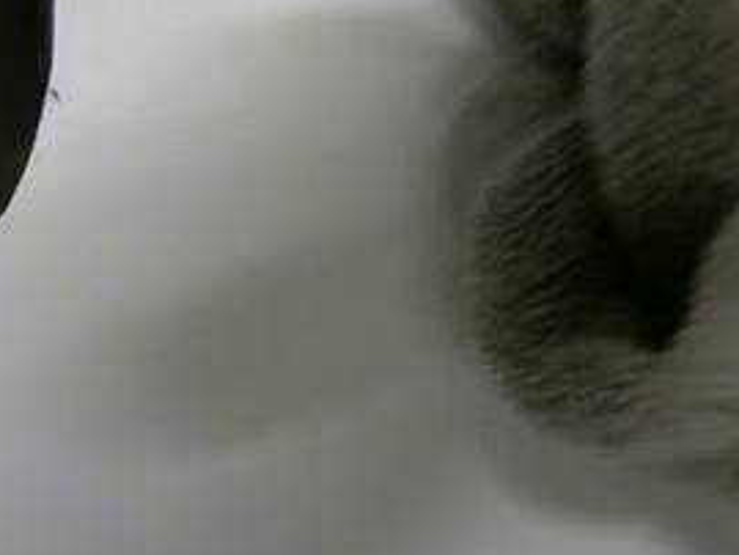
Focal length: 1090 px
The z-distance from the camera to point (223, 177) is 28.8 centimeters.
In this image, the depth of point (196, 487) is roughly 25.9 centimeters.
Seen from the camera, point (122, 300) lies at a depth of 27.0 centimeters.
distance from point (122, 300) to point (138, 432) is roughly 3.2 centimeters
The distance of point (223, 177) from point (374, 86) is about 5.2 centimeters.
